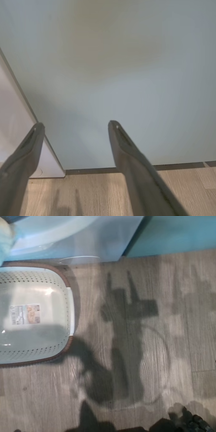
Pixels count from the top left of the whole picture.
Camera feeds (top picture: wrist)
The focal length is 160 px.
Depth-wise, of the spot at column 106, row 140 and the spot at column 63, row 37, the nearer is the spot at column 63, row 37.
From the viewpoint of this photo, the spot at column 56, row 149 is 34 cm away.
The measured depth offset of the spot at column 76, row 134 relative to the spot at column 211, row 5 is 13 cm.
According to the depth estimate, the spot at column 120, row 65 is 21 cm from the camera.
